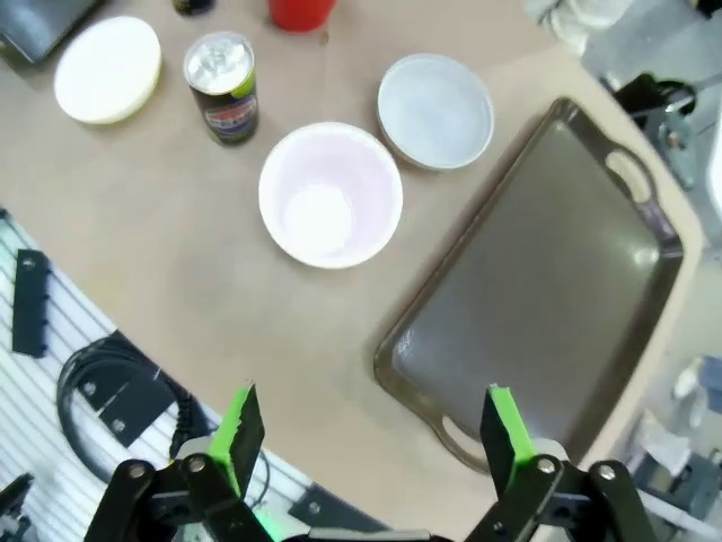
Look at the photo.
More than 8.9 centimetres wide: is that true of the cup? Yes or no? Yes
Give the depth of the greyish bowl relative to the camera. Approx. 39.8 centimetres
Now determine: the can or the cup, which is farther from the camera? The cup
